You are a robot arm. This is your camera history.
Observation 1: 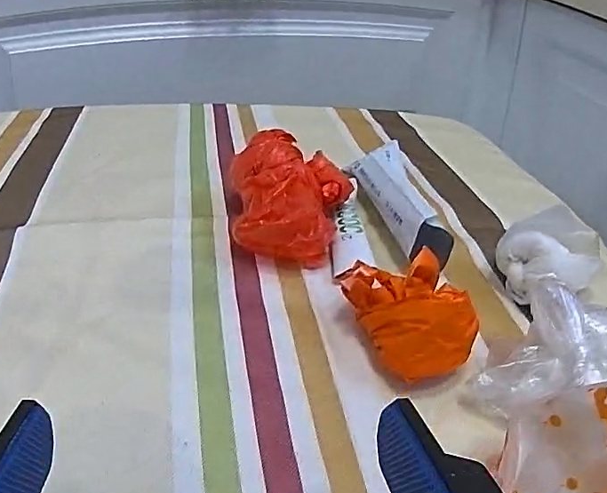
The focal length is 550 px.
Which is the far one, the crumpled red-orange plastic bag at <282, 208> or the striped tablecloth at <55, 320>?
Farther: the crumpled red-orange plastic bag
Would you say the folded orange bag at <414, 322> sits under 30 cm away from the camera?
Yes.
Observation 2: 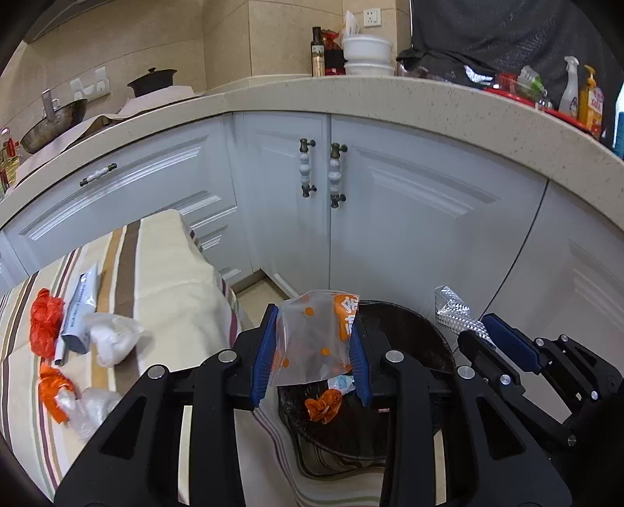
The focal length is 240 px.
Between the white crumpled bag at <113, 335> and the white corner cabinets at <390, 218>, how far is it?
Roughly 38.1 cm.
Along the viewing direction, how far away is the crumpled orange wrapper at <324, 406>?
I'd estimate 32.6 cm.
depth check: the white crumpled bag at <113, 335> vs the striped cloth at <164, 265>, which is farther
the striped cloth
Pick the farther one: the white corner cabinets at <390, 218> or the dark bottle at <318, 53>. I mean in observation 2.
The dark bottle is farther.
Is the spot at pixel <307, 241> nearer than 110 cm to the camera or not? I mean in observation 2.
Yes.
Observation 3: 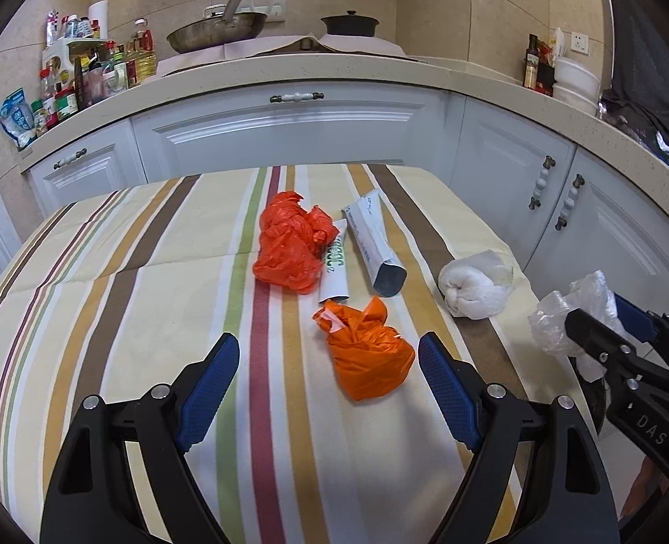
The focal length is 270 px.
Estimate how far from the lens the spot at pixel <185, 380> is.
The spot at pixel <185, 380> sits about 7.7 cm away.
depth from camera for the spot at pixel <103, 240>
I'd estimate 23.9 cm.
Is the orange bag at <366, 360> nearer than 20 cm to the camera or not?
Yes.
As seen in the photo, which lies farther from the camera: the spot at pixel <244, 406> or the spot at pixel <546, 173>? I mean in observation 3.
I think the spot at pixel <546, 173>.
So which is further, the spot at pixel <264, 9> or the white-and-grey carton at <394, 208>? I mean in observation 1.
I think the spot at pixel <264, 9>.
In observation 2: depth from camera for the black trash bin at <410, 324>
It's about 37.9 cm away.
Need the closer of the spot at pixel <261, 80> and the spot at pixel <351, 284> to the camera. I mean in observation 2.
The spot at pixel <351, 284> is nearer the lens.
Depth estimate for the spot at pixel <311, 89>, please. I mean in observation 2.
The depth is 31.8 cm.
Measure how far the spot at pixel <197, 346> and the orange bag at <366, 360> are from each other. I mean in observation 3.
Looks like 11.0 cm.
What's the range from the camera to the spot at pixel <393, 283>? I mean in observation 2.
It's 42.0 cm away.
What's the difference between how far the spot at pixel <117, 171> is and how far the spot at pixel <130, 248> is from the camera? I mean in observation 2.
Depth difference is 17.3 cm.
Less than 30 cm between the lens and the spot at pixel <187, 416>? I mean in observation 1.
Yes.
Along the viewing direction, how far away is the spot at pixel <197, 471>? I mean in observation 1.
About 16.6 cm from the camera.
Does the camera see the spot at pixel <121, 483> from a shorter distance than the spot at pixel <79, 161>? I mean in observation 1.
Yes.
